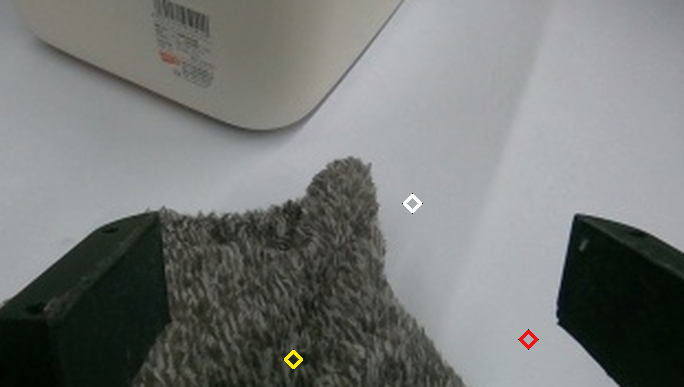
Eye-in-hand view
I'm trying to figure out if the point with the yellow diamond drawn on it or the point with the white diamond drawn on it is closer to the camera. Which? The point with the yellow diamond drawn on it
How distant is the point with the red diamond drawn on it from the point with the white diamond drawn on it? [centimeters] 7.3 cm
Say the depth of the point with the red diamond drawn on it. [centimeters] 18.3 cm
